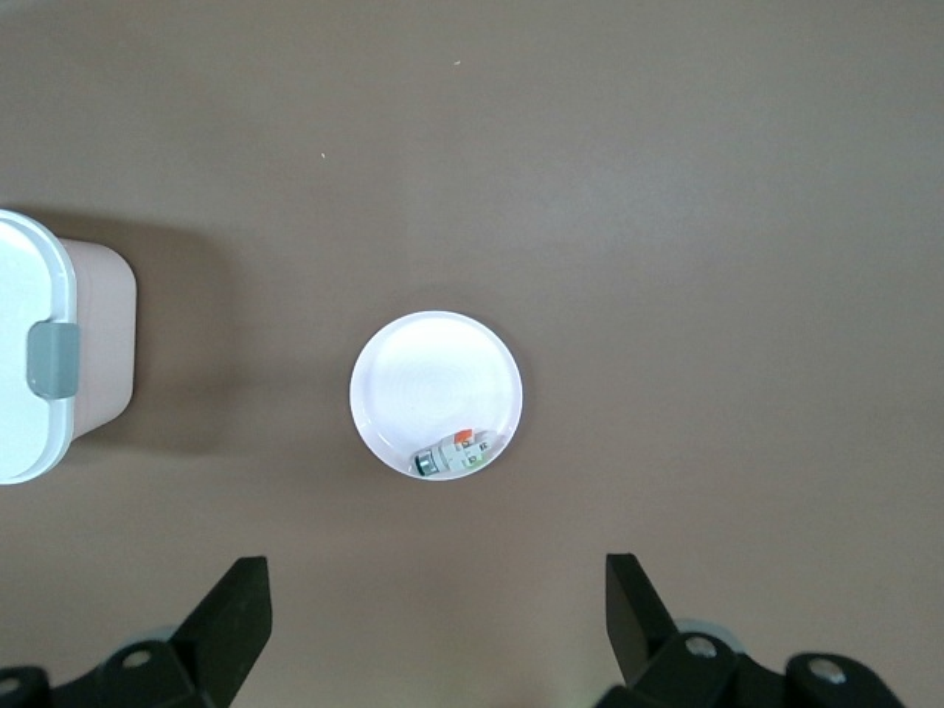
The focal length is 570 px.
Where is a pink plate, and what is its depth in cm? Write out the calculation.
Pixel: (428, 376)
Edge pixels: (350, 396), (522, 396)
Apparent span = 522 − 350 = 172 px
Actual span ≈ 18.5 cm
Distance from the camera = focal length × actual span ÷ apparent span = 570 × 18.5 ÷ 172 = 61.3 cm
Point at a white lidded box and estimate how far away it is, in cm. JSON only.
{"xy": [52, 388], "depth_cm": 47.5}
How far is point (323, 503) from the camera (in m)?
0.65
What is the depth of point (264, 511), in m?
0.65
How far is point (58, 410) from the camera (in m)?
0.49
